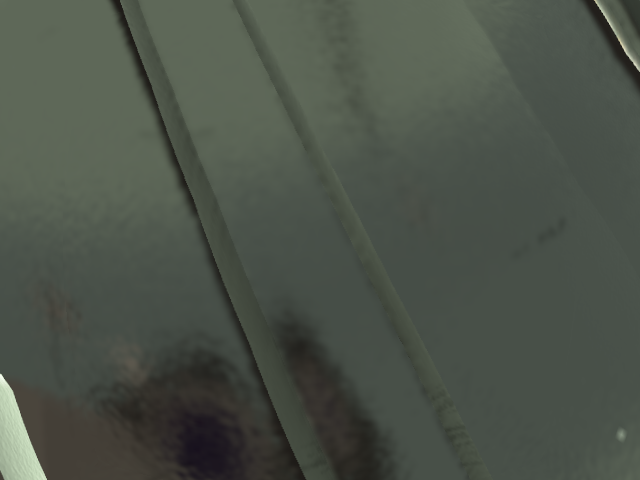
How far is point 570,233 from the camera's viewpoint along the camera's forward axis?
30 millimetres

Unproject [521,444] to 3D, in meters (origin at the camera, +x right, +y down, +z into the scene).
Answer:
(0.017, 0.018, 0.021)

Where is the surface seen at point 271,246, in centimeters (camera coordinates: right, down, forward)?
(-0.4, 0.1, 2.9)

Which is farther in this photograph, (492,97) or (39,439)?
(492,97)

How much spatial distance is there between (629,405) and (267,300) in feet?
0.12

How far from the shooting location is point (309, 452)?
0.069ft

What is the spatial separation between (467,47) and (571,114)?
18 mm

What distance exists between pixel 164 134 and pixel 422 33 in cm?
3.3

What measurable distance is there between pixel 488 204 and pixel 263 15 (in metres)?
0.03

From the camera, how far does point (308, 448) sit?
2.1cm

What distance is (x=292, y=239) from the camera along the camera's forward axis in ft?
0.10

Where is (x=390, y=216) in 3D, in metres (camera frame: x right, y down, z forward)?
(0.007, -0.002, 0.031)

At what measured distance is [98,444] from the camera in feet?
0.06

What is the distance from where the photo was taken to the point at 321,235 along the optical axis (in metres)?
0.03

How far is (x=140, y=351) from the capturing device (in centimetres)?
2.3

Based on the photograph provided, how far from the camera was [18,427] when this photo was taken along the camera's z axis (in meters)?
0.01

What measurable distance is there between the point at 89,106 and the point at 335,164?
0.085 feet

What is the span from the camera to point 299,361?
0.03 m
